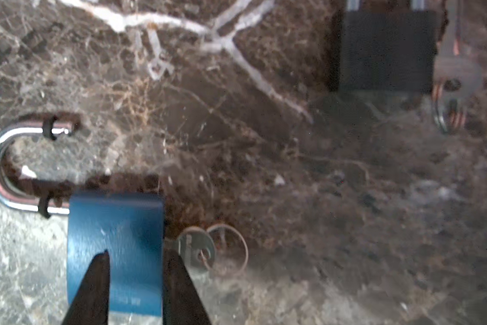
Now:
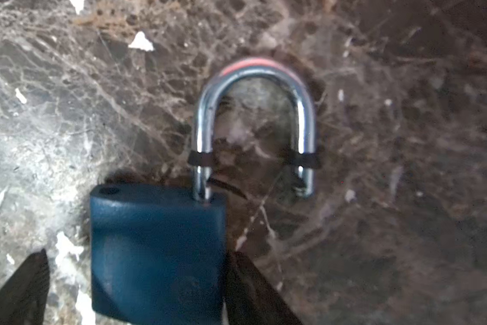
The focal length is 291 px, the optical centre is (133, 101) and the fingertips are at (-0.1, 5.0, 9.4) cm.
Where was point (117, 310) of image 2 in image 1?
out of view
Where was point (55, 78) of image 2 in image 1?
out of view
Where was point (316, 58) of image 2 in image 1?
[147, 158]
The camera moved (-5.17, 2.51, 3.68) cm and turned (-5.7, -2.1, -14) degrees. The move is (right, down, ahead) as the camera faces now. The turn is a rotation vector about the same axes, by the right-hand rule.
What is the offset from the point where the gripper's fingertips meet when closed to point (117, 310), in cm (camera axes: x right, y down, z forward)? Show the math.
Match in image 1: out of view, so can't triangulate
Depth: about 9.4 cm
Right of the camera: about -0.5 cm
Down from the camera: about 6.3 cm
From the fingertips = (right, down, depth) - fingertips = (-0.5, 6.3, 9.4) - (-0.1, 5.0, 9.4) = (-0.4, 1.3, 0.0) cm
Between the fingers? maybe
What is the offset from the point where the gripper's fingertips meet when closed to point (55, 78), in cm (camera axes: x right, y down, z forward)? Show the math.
Match in image 1: out of view, so can't triangulate
Depth: about 10.9 cm
Right of the camera = (x - centre x) * depth / focal length = (55 - 133) * 10.9 / 291 = -2.9 cm
Down from the camera = (y - centre y) * depth / focal length = (78 - 101) * 10.9 / 291 = -0.9 cm
From the fingertips = (right, down, depth) - fingertips = (-2.9, -0.9, 10.9) - (-0.1, 5.0, 9.4) = (-2.8, -5.9, 1.5) cm
Between the fingers? no
